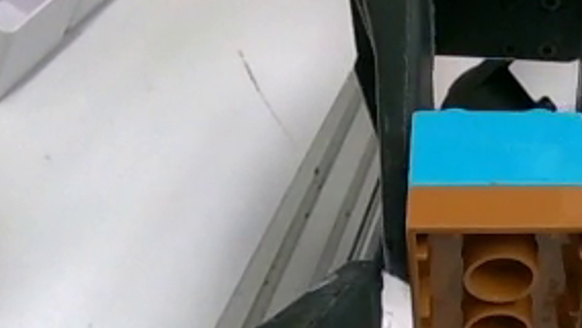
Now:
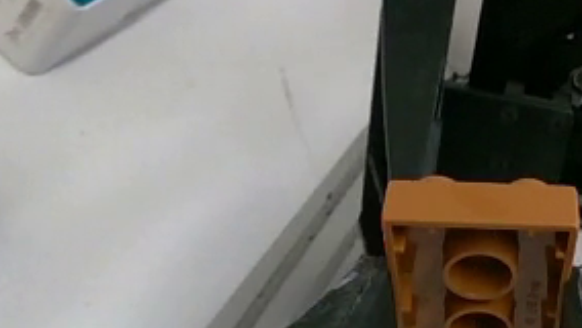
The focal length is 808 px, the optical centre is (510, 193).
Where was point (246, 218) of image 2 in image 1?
[234, 208]
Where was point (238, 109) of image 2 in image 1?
[203, 102]
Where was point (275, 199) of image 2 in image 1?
[260, 184]
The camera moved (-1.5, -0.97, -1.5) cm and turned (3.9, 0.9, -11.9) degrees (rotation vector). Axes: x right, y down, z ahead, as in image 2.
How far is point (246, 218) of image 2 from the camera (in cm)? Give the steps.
In image 1: (234, 208)
Lens distortion: small
With the camera's turn undone = (234, 208) rotated by (-3.9, -0.9, 11.9) degrees = (217, 204)
Shift in x = 217 - 246 = -29 px
Pixels from centre = 217 - 510 = -293 px
Depth = (focal length × move right - pixels from centre × move ahead) / shift = (808 × (-1.5) - (-293) × (-1.5)) / (-29) = (-1212 - 439.5) / (-29) = -1651.5 / (-29) = 56.9 cm
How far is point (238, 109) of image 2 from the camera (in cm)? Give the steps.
In image 1: (203, 102)
Lens distortion: small
With the camera's turn undone = (203, 102) rotated by (-3.9, -0.9, 11.9) degrees = (211, 94)
Shift in x = 211 - 238 = -27 px
Pixels from centre = 211 - 510 = -299 px
Depth = (focal length × move right - pixels from centre × move ahead) / shift = (808 × (-1.5) - (-299) × (-1.5)) / (-27) = (-1212 - 448.5) / (-27) = -1660.5 / (-27) = 61.5 cm
